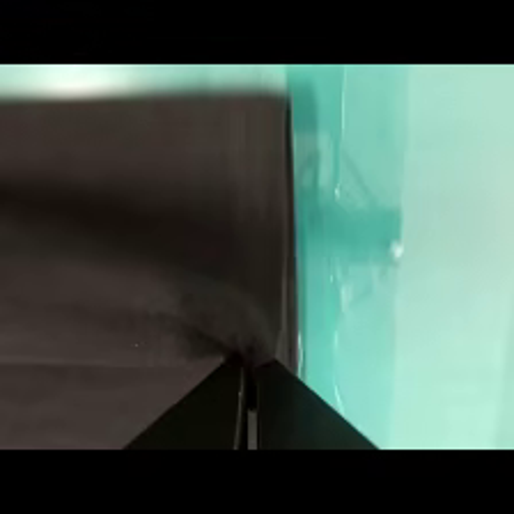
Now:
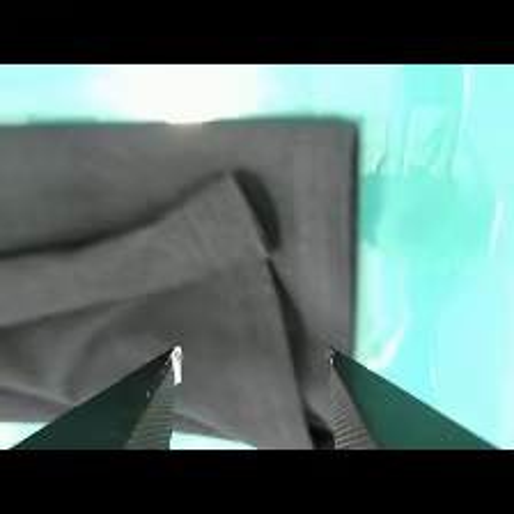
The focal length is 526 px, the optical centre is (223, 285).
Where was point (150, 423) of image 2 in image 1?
on the gripper
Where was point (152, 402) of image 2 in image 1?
on the gripper
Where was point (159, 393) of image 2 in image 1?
on the gripper
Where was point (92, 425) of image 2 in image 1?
on the gripper
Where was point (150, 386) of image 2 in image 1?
on the gripper
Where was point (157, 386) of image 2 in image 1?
on the gripper
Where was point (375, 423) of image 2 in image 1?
on the gripper
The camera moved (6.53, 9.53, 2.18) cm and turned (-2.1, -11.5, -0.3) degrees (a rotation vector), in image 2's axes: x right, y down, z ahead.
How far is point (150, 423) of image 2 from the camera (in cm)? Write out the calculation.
Match in image 1: it moves with the camera, so can't triangulate
Estimated depth ≈ 13.5 cm
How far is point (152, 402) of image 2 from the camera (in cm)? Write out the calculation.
Match in image 1: it moves with the camera, so can't triangulate
Estimated depth ≈ 13.5 cm
